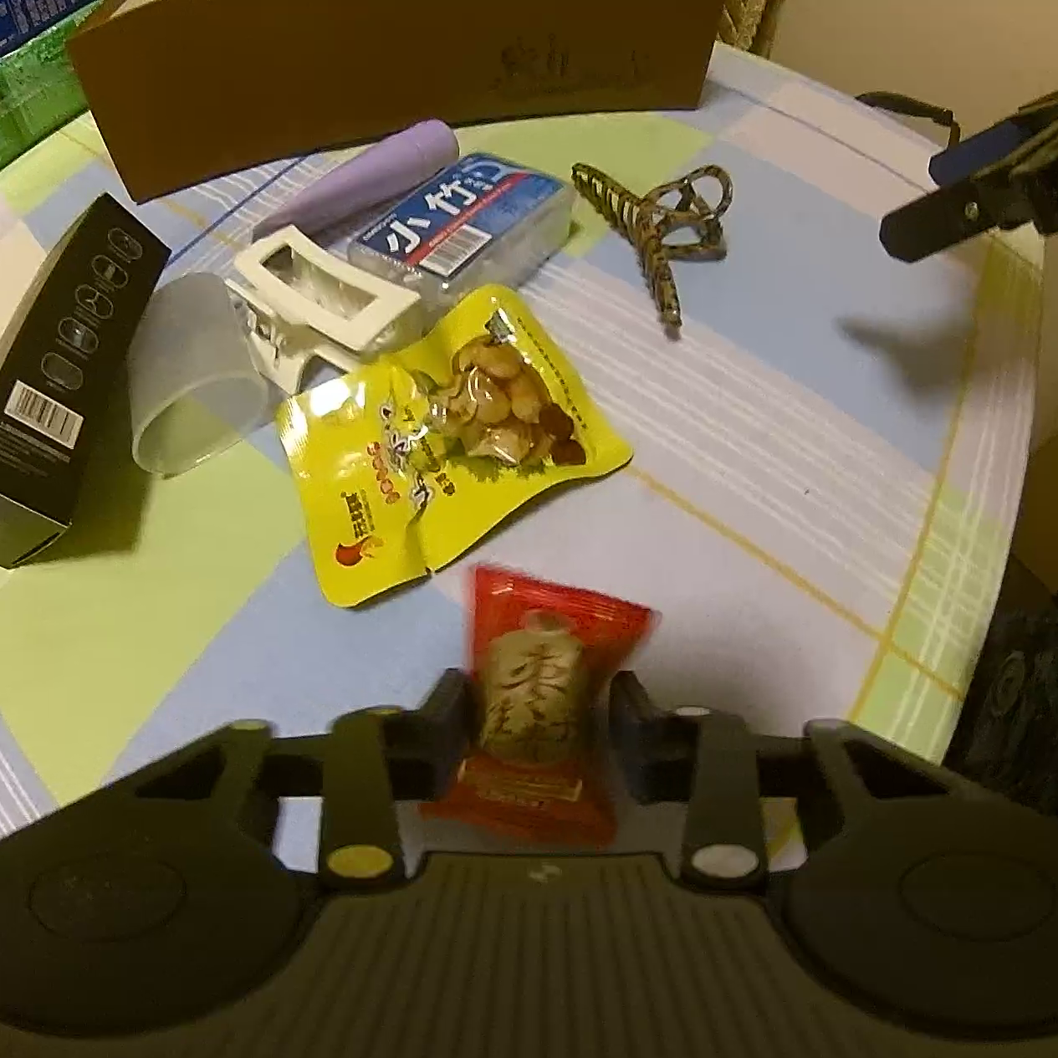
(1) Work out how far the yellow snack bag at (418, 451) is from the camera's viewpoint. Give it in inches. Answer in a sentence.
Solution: The z-distance from the camera to the yellow snack bag at (418, 451) is 7.1 inches.
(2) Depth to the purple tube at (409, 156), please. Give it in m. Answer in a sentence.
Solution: Looking through the camera, the purple tube at (409, 156) is about 0.239 meters away.
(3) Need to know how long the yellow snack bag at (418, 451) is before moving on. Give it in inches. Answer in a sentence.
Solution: From one end to the other, the yellow snack bag at (418, 451) is roughly 3.8 inches.
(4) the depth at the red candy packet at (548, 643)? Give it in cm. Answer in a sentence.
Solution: Relative to the camera, the red candy packet at (548, 643) sits at a depth of 13.4 centimeters.
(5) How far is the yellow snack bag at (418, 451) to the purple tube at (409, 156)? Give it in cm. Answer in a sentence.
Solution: Between the yellow snack bag at (418, 451) and the purple tube at (409, 156), the distance is 15.8 centimeters.
